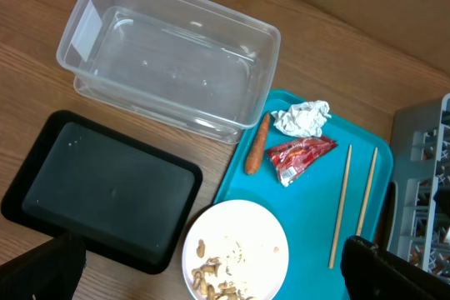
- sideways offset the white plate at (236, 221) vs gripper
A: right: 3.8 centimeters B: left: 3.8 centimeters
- A
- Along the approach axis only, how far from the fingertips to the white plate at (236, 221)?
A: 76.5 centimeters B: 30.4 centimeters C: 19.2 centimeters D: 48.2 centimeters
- B
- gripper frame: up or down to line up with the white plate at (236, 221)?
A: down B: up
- A
